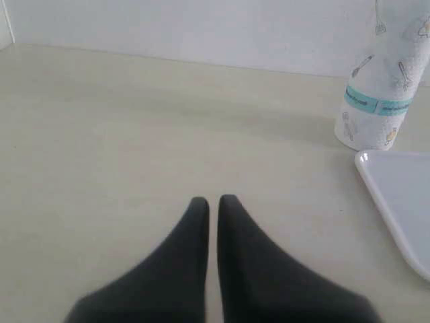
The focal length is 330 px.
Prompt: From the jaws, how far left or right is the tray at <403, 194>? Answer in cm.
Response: Right: 20.6 cm.

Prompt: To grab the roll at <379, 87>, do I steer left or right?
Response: Right.

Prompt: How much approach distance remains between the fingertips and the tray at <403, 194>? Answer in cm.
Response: Roughly 22.3 cm.

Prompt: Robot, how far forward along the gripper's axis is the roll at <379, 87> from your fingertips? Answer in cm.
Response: Roughly 29.8 cm.

